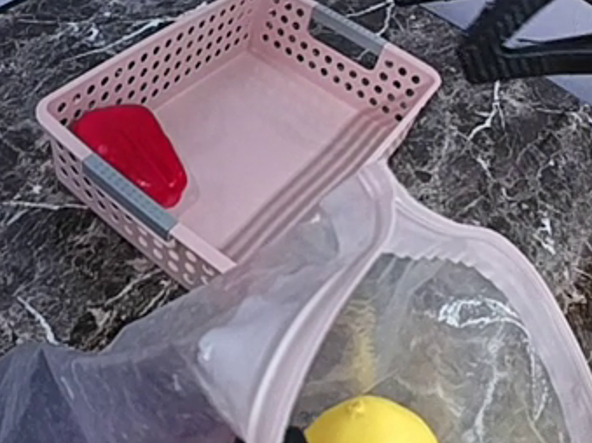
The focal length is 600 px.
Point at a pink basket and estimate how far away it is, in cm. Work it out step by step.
Position in the image: (269, 115)
Edges: (173, 22), (307, 208)
Apparent size = sqrt((307 - 173)^2 + (208 - 22)^2) = 229 px
Actual size: about 19.6 cm
Depth = focal length * actual size / apparent size = 600 * 19.6 / 229 = 51.4 cm
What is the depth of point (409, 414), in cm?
20.1
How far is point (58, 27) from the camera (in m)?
0.613
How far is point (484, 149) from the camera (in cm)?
59.6
